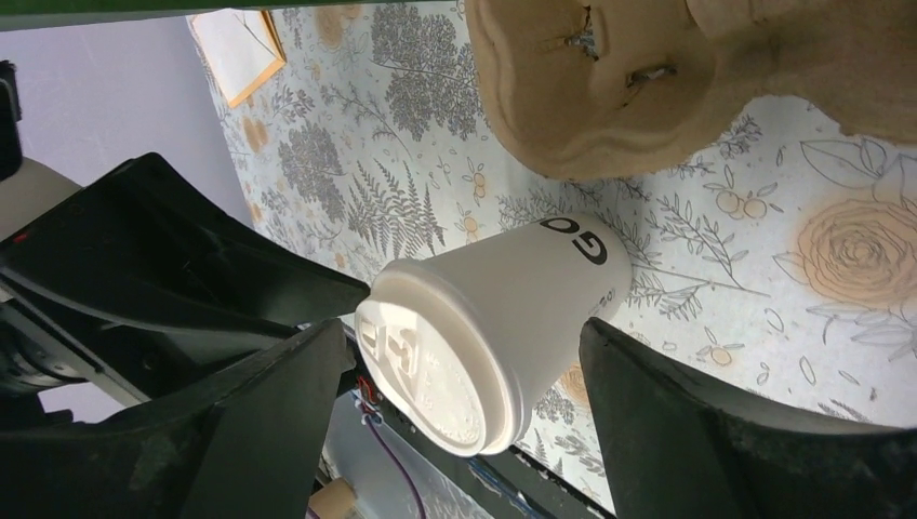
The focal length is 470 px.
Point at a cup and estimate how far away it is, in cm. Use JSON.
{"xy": [473, 314], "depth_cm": 16.8}
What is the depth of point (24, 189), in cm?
18.3
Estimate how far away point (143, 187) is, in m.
0.198
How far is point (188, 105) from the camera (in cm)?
65.8
